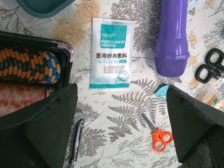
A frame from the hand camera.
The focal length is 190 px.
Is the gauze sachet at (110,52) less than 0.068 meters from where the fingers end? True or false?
False.
